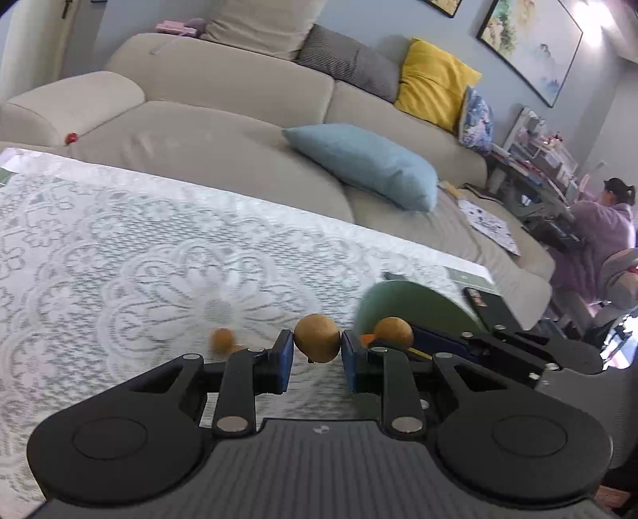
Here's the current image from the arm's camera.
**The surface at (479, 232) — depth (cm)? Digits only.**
94.3

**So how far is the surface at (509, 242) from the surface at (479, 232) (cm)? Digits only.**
23.5

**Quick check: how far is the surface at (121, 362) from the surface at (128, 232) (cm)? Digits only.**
19.4

